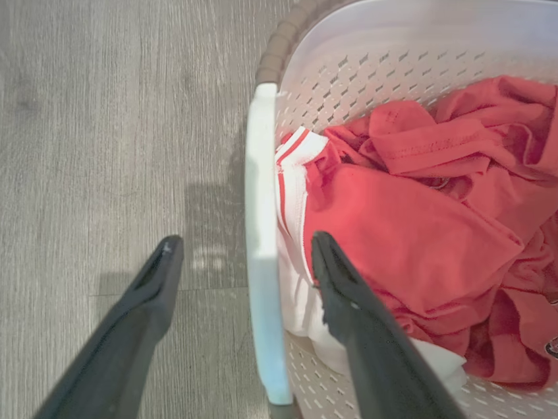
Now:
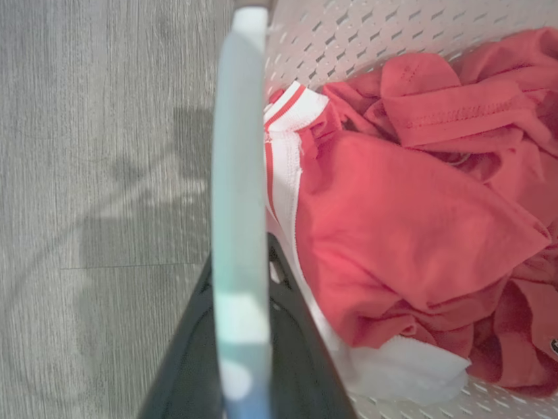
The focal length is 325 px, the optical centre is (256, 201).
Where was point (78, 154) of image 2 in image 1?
[111, 189]
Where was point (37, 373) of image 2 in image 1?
hidden
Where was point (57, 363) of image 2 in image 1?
hidden
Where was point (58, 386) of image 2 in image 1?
hidden
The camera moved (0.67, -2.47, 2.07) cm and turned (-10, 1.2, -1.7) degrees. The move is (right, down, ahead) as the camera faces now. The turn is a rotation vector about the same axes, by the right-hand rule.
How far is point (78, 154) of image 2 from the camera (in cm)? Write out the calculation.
Same point in image 1: (111, 189)
Lens distortion: small
Corrected for the turn = (111, 189) rotated by (10, -1.2, 1.7) degrees = (101, 126)
Shift in y = 126 - 154 = -28 px
Pixels from centre = 126 - 201 = -75 px
Depth = (focal length * move down - pixels from centre * move ahead) / shift = (325 * (-2.47) - (-75) * 2.07) / (-28) = (-802.75 - (-155.25)) / (-28) = -647.5 / (-28) = 23.1 cm
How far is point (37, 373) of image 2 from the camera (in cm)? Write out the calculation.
Same point in image 1: hidden, so can't triangulate
Depth ≈ 24.0 cm
